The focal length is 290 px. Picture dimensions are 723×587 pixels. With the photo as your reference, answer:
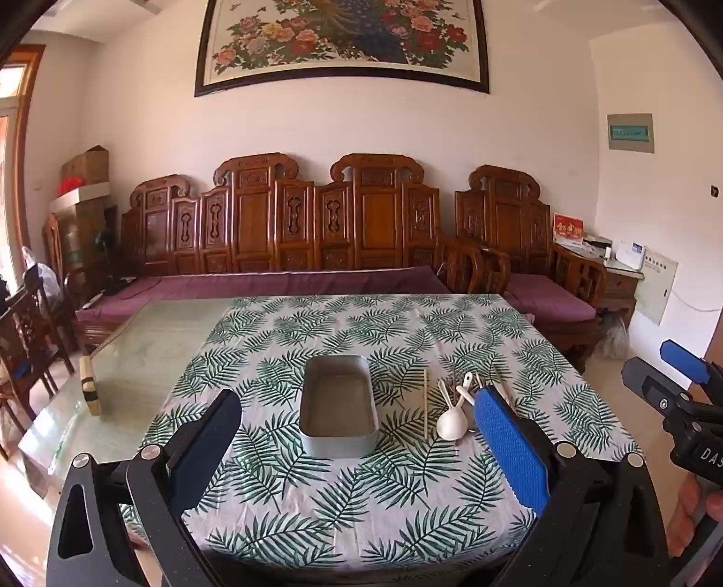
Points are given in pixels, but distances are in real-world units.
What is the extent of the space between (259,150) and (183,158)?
0.53 meters

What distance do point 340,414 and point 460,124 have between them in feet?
5.54

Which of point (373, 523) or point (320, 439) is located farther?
point (320, 439)

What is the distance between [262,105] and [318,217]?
31.25 inches

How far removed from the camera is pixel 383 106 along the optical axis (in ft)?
4.61

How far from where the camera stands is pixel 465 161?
1.53m

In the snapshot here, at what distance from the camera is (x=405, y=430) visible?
45.1 cm

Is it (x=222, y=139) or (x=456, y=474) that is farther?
(x=222, y=139)

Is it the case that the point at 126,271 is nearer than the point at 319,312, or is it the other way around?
the point at 319,312

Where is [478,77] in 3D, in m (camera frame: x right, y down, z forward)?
(0.718, -1.347, 1.303)

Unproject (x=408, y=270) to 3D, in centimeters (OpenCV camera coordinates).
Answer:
(25.1, -12.4, 153.8)

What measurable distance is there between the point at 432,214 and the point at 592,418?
135.2 cm

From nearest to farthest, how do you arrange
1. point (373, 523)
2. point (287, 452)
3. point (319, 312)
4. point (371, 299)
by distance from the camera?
point (373, 523)
point (287, 452)
point (319, 312)
point (371, 299)

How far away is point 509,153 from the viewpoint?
59.02 inches

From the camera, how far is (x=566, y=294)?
50.39 inches

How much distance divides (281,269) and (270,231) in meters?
0.22

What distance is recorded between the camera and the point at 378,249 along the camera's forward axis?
158.7 centimetres

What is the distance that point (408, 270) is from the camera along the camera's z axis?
1557mm

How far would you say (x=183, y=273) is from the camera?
1550 millimetres

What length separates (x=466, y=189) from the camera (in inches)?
62.45

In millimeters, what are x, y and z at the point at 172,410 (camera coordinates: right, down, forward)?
(-377, 228, 448)

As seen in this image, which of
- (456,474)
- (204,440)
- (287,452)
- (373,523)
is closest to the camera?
(204,440)

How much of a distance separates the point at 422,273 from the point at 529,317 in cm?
61.8
